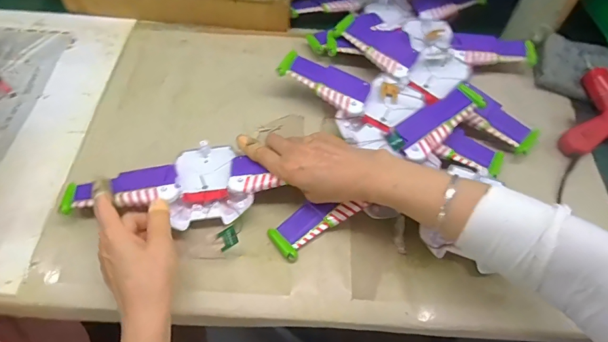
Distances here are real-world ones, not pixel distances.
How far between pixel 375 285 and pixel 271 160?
0.170 m

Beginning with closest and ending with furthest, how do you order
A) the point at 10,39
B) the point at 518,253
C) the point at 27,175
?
1. the point at 518,253
2. the point at 27,175
3. the point at 10,39

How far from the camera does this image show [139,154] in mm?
479

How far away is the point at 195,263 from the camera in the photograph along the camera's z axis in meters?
0.398

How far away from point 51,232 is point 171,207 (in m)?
0.135

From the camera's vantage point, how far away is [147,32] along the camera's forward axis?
59.1cm

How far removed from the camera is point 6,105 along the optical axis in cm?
51.4

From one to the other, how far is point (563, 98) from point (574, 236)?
323mm

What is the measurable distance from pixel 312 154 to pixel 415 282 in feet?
0.557

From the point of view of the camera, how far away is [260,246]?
41.8cm

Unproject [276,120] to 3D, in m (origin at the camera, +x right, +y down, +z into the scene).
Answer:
(-0.037, -0.066, 0.511)

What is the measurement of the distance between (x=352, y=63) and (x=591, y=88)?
0.327 meters

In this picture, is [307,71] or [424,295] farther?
[307,71]

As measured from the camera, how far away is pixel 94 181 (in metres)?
0.394

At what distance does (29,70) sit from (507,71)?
68.5 cm

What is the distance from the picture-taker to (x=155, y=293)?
0.327m

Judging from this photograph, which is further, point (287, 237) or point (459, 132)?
point (459, 132)

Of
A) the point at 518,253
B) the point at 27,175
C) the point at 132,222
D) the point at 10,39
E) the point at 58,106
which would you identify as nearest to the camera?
the point at 518,253

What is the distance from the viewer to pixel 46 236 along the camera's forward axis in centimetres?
41.6

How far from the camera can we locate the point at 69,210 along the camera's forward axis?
0.407m

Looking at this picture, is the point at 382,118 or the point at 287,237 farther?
the point at 382,118

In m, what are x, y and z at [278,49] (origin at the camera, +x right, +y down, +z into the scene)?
(-0.039, -0.183, 0.584)

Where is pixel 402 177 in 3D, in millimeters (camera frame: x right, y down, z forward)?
(91, 6, 360)
